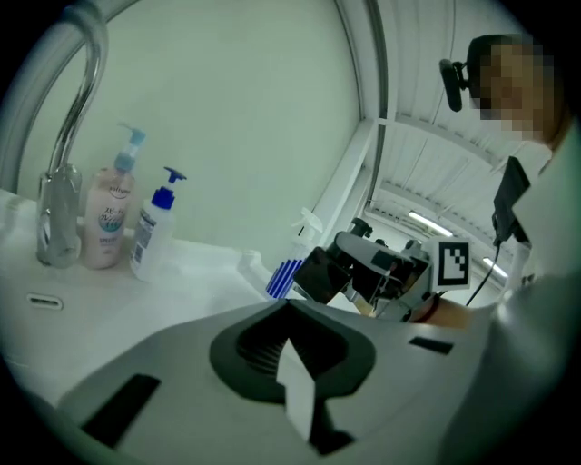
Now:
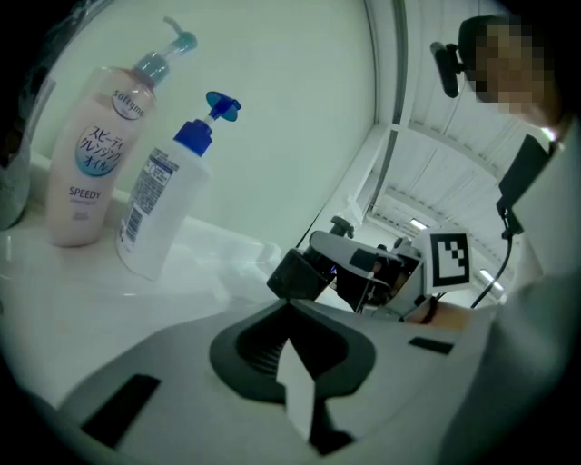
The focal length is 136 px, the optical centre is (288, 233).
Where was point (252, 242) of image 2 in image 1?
[231, 252]
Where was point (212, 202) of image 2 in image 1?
[201, 218]
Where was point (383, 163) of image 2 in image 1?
[375, 158]
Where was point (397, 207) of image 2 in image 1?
[394, 200]
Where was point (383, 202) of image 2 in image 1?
[380, 196]
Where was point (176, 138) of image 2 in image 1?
[152, 201]
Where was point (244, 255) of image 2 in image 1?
[224, 264]
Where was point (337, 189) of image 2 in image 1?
[326, 189]
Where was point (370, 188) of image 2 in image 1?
[364, 183]
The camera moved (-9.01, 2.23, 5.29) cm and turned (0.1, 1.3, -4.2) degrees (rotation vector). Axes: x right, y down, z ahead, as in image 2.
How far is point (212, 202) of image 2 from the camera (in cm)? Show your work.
Same point in image 1: (201, 218)
Lens distortion: too large to triangulate
Depth ≈ 39.7 cm
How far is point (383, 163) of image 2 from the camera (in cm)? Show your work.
Same point in image 1: (375, 158)
Lens distortion: too large to triangulate
Depth ≈ 189.6 cm
